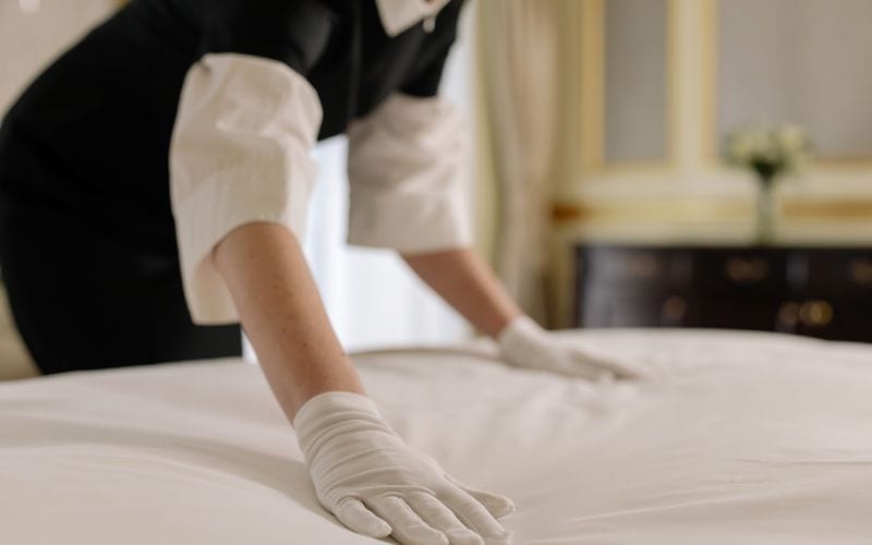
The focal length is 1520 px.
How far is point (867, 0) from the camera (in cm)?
430.9
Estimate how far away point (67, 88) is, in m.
2.067
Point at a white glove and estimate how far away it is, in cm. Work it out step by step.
Location: (555, 353)
Opposite edges: (499, 336), (640, 377)
Size in pixels = sqrt((640 - 499)^2 + (377 - 336)^2) = 147 px
True size: about 20.1 cm
Distance from the camera = focal length * true size / size in pixels = 1520 * 20.1 / 147 = 207.8 cm
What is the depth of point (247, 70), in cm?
175.3
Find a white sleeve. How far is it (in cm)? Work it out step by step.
Location: (238, 165)
Opposite edges: (196, 322), (264, 60)
Size in pixels = sqrt((264 - 196)^2 + (322 - 60)^2) = 271 px
True size: about 30.8 cm
Distance from the camera = focal length * true size / size in pixels = 1520 * 30.8 / 271 = 172.8 cm
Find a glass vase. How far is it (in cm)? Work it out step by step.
Location: (765, 213)
Opposite edges: (765, 245), (766, 178)
Size in pixels = sqrt((766 - 765)^2 + (245 - 178)^2) = 67 px
True size: about 19.3 cm
Distance from the camera = focal length * true size / size in pixels = 1520 * 19.3 / 67 = 437.9 cm
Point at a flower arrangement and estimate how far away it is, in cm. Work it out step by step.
Location: (767, 164)
Opposite edges: (762, 243), (771, 128)
Size in pixels = sqrt((771 - 762)^2 + (243 - 128)^2) = 115 px
True size: about 32.5 cm
Distance from the camera = focal length * true size / size in pixels = 1520 * 32.5 / 115 = 429.6 cm
